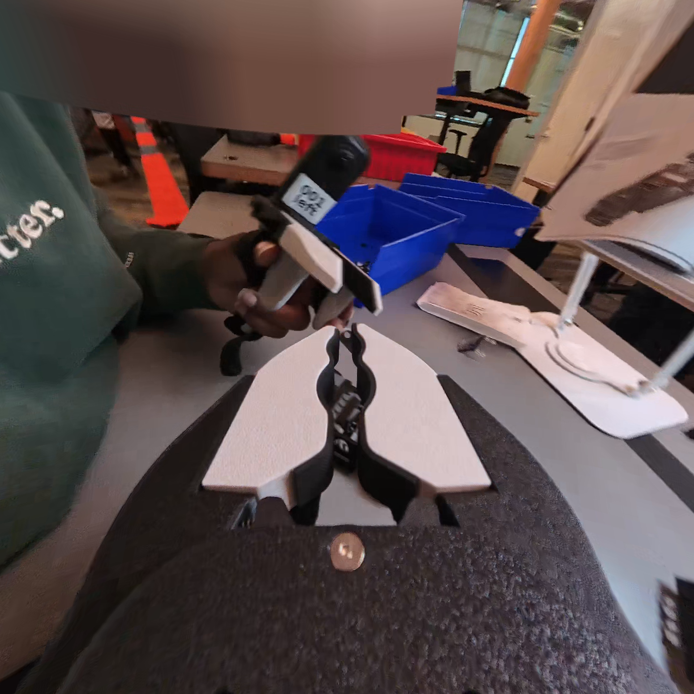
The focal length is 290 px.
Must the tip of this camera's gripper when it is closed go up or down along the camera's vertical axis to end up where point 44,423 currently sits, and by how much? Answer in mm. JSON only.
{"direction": "down", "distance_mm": 60}

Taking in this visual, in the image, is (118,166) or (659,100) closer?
(659,100)

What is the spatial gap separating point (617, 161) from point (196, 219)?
65.7 cm

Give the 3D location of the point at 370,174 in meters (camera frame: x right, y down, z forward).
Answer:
(0.068, -0.499, 0.843)

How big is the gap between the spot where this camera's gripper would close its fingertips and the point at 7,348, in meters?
0.219

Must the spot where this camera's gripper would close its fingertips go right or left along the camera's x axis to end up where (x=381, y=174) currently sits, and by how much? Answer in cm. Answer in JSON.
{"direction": "right", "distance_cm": 10.2}

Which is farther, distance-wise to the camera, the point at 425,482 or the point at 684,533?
the point at 684,533

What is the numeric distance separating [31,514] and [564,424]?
0.465 meters

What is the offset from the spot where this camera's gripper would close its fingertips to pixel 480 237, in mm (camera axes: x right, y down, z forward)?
(331, -263, 578)

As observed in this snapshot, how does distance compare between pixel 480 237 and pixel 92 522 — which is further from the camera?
pixel 480 237

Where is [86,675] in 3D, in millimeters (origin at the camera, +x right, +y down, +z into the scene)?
(-34, 43, 38)

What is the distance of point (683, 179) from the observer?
0.255 metres

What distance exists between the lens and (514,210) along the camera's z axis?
67.8 cm

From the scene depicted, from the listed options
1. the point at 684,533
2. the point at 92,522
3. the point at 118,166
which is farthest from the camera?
the point at 118,166

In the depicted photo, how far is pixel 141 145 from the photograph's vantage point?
187.0cm

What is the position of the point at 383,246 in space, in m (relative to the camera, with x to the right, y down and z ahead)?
(0.046, -0.126, 0.366)

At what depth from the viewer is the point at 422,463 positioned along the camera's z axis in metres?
0.068

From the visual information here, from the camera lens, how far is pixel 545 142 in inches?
179.28

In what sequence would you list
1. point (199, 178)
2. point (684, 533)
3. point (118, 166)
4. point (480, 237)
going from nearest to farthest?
1. point (684, 533)
2. point (480, 237)
3. point (199, 178)
4. point (118, 166)

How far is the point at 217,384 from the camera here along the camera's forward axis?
0.968 feet

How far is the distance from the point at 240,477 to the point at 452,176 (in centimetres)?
463.1

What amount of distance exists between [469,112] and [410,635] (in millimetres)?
3843

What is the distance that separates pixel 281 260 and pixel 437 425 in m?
0.158

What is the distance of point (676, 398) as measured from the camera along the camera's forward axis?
397 mm

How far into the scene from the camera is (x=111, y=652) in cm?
3.9

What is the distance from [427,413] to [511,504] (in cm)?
2.8

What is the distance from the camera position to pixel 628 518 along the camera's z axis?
256 millimetres
